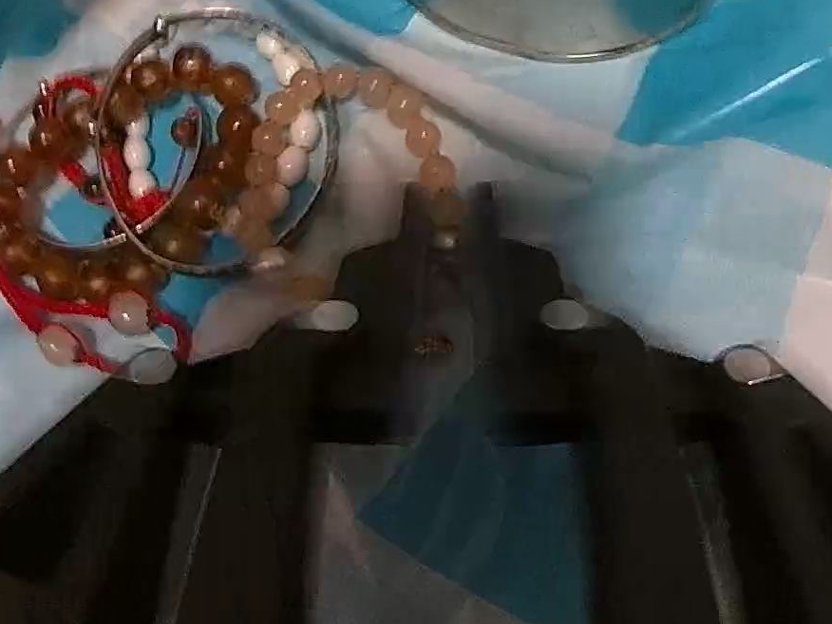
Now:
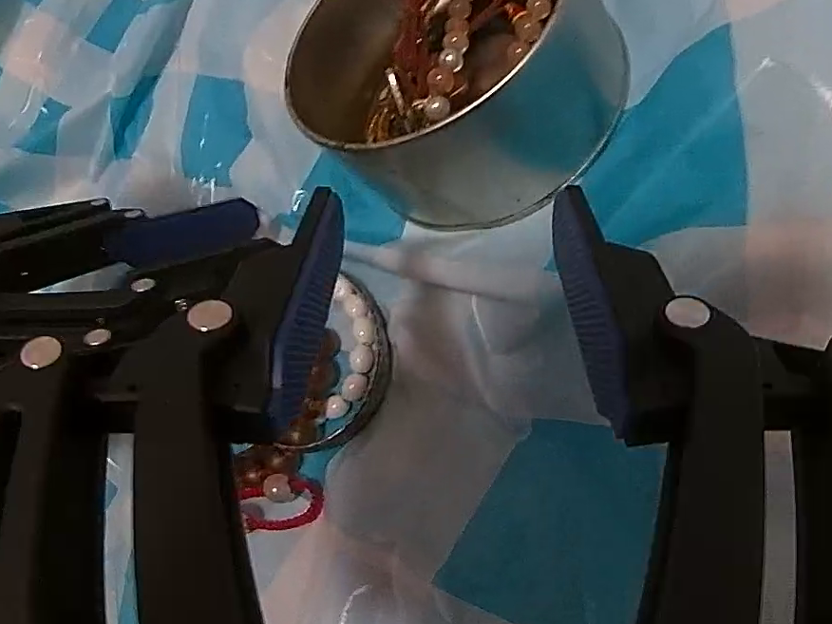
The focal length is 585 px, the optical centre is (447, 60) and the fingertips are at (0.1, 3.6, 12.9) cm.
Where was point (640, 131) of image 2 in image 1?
[740, 25]
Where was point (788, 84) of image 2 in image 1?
out of view
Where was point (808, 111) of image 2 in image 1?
out of view
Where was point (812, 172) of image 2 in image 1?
out of view
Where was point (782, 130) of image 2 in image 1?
out of view
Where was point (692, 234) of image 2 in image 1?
[767, 153]
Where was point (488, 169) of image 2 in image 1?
out of view
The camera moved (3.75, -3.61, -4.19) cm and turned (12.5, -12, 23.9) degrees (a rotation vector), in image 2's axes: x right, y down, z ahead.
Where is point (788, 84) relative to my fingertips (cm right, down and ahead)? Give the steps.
Match in image 1: out of view, so can't triangulate
Depth by eye ~ 11.9 cm
Right of the camera ~ 7.9 cm
Down from the camera ~ 0.5 cm
Offset = (right, down, depth) - fingertips = (7.9, 0.5, 11.9) - (0.1, 3.6, 12.9) = (7.8, -3.1, -1.0) cm
Between the fingers? no
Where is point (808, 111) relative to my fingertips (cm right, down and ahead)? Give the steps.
Match in image 1: out of view, so can't triangulate
Depth by eye ~ 11.5 cm
Right of the camera ~ 8.2 cm
Down from the camera ~ 1.2 cm
Offset = (right, down, depth) - fingertips = (8.2, 1.2, 11.5) - (0.1, 3.6, 12.9) = (8.1, -2.4, -1.4) cm
Between the fingers? no
